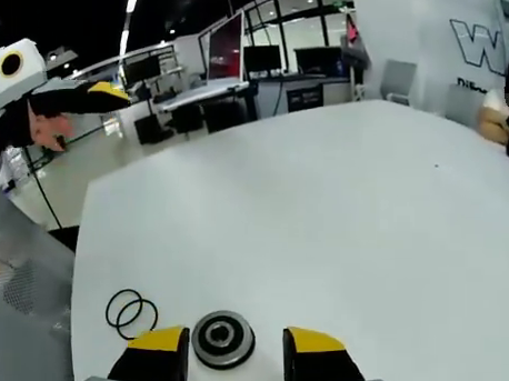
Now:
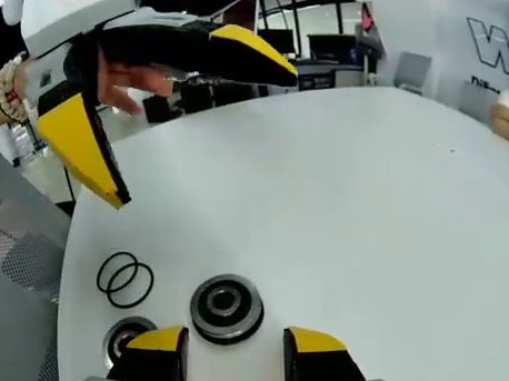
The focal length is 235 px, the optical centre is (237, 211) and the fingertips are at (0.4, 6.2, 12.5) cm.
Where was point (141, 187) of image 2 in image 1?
[138, 218]
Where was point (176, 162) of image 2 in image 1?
[170, 195]
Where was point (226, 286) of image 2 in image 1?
[221, 321]
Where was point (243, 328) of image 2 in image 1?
[237, 355]
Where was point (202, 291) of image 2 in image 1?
[201, 326]
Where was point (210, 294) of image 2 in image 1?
[208, 329]
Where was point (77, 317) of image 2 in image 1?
[89, 347]
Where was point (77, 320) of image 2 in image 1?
[90, 351]
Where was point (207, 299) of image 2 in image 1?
[205, 333]
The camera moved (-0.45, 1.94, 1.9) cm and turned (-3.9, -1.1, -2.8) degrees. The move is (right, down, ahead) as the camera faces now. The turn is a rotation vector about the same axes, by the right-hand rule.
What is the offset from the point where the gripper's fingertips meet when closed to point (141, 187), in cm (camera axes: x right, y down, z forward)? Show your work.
In image 1: (138, 218)
Lens distortion: too large to triangulate
Estimated depth: about 28.6 cm
Right of the camera: about -12.4 cm
Down from the camera: about -3.2 cm
Offset = (right, down, depth) - fingertips = (-12.4, -3.2, 28.6) - (0.4, 6.2, 12.5) = (-12.8, -9.4, 16.1) cm
Between the fingers? no
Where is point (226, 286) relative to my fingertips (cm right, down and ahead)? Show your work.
In image 1: (221, 321)
Lens distortion: too large to triangulate
Estimated depth: about 13.7 cm
Right of the camera = (x - centre x) * depth / focal length = (226 - 237) * 13.7 / 235 = -0.6 cm
Down from the camera = (y - centre y) * depth / focal length = (286 - 211) * 13.7 / 235 = 4.4 cm
Offset = (right, down, depth) - fingertips = (-0.6, 4.4, 13.7) - (0.4, 6.2, 12.5) = (-1.0, -1.8, 1.2) cm
Between the fingers? maybe
